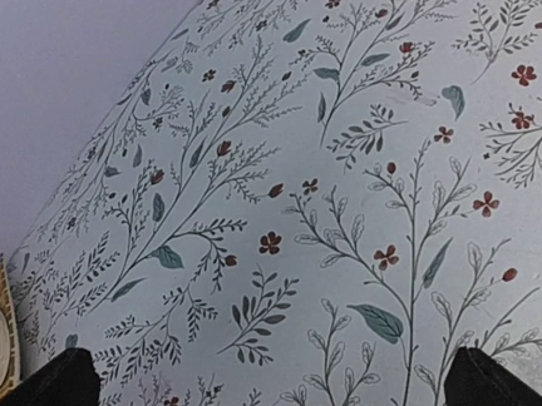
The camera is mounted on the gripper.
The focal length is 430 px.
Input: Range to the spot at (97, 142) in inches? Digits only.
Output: 18.7
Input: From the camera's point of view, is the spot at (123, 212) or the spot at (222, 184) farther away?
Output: spot at (123, 212)
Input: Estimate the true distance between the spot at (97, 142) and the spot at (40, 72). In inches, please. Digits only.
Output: 4.2
